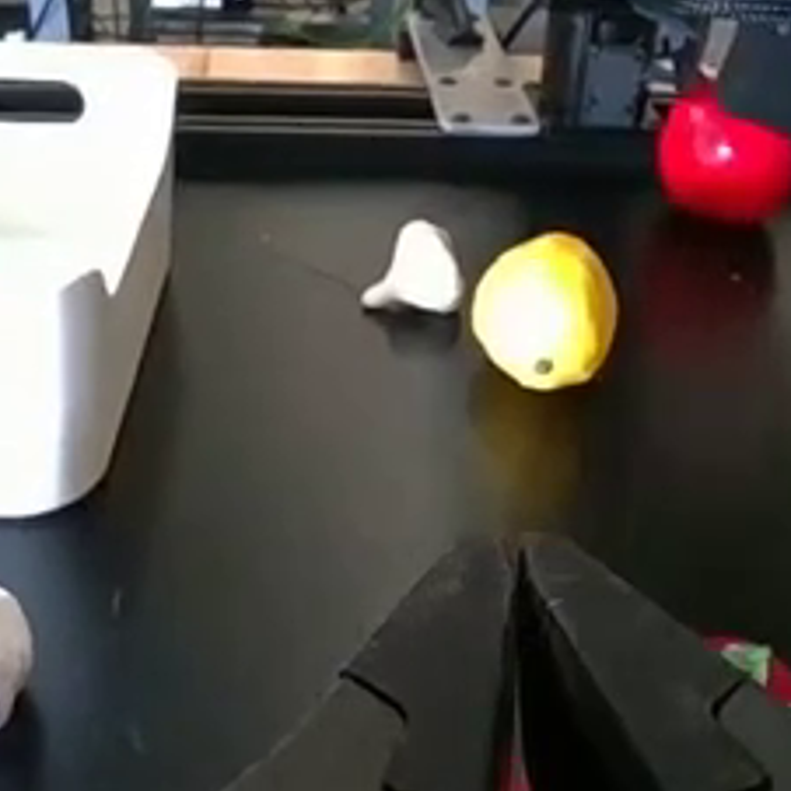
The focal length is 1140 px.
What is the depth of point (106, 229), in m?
0.476
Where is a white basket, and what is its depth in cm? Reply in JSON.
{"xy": [15, 208], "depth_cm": 47.1}
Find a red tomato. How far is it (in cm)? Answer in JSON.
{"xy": [733, 162], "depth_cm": 50.1}
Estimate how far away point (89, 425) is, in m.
0.338
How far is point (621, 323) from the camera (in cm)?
45.5
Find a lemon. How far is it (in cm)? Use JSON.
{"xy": [544, 302], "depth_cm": 39.3}
